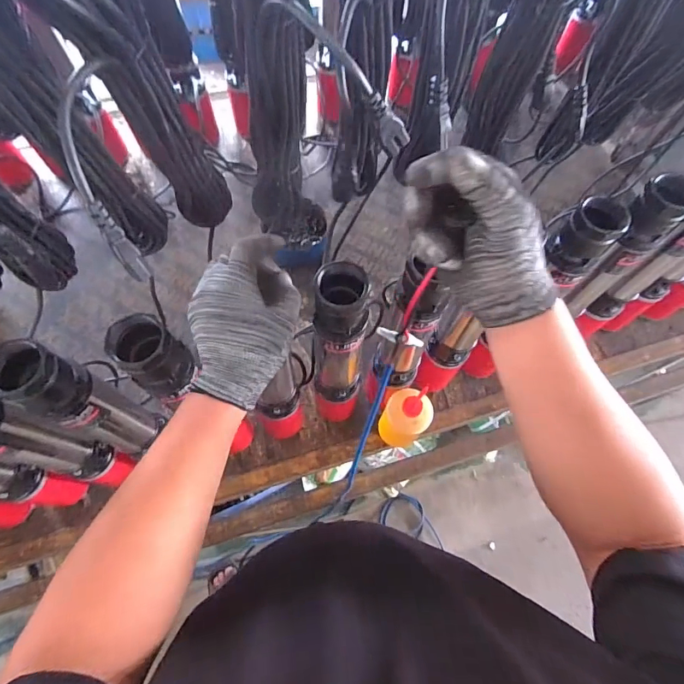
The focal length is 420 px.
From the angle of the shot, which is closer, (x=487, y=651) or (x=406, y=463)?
(x=487, y=651)

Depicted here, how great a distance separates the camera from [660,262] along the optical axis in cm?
63.4

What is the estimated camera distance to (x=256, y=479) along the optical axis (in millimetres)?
762

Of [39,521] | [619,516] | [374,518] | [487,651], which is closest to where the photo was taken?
[487,651]

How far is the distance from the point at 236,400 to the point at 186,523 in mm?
109

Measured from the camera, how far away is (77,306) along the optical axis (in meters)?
0.882

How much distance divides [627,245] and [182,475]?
1.920ft

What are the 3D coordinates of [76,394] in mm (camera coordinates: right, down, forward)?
(-269, 53, 430)

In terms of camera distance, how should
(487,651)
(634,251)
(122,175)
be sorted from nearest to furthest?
(487,651) → (122,175) → (634,251)

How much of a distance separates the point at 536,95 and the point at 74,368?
59.6 centimetres

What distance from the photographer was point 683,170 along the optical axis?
1052 mm

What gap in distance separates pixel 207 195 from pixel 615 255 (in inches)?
21.04

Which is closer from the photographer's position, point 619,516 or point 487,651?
point 487,651

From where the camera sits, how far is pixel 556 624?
0.331 meters

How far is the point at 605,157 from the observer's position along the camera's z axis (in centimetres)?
111.0

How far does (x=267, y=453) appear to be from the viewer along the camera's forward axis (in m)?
0.792

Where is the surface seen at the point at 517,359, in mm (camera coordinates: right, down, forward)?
(149, 15, 361)

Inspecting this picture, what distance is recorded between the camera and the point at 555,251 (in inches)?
20.41

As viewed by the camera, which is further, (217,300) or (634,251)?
(634,251)

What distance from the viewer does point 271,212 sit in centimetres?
55.8

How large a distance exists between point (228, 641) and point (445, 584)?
17.9 cm

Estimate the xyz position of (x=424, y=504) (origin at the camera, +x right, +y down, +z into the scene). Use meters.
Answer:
(0.298, 0.589, 1.538)

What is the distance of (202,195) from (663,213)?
21.34 inches
